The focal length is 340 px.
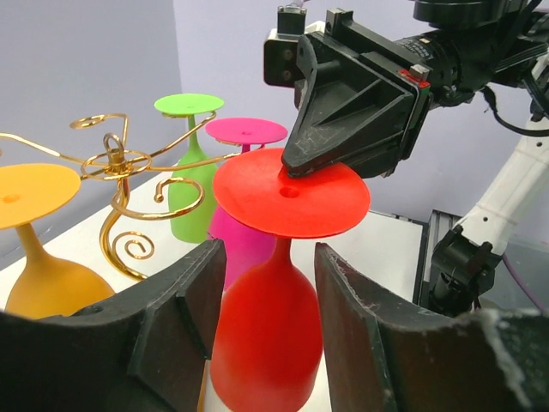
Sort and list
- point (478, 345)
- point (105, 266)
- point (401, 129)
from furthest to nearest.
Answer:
1. point (105, 266)
2. point (401, 129)
3. point (478, 345)

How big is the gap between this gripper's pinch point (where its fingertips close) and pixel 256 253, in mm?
180

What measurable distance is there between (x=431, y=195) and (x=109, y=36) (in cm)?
81.0

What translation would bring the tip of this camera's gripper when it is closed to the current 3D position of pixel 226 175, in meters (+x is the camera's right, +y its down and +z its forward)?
(-0.021, -0.033, 0.016)

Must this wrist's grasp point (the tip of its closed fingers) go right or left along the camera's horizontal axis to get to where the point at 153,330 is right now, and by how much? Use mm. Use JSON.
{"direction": "left", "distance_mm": 21}

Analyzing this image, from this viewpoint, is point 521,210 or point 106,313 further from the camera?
point 521,210

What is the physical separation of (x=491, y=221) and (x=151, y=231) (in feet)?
2.057

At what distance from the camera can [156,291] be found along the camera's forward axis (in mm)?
87

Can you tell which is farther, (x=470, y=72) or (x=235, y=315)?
(x=470, y=72)

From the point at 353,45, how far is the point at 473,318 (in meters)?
0.231

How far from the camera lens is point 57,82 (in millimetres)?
635

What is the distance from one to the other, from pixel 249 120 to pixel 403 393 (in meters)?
0.314

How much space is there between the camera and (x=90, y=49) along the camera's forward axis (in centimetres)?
67.5

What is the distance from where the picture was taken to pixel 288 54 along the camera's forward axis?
274 mm

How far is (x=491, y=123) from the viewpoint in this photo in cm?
68.5

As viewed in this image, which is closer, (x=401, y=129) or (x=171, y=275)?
(x=171, y=275)

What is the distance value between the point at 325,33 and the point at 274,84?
0.232 ft

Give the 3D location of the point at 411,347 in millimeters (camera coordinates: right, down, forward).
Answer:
(18, 19, 45)

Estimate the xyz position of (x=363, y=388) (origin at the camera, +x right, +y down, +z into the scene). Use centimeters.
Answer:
(1.7, 3.6, 6.7)

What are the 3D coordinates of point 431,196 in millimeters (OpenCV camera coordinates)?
(373, -30, 816)

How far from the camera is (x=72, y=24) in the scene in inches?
24.72

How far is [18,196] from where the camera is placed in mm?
194

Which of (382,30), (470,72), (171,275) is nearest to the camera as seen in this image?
(171,275)

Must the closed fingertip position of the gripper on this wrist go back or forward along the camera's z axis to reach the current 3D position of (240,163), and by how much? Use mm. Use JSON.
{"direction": "forward", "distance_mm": 27}

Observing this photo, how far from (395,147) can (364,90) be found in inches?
1.60

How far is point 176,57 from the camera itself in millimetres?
905

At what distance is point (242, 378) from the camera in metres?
0.212
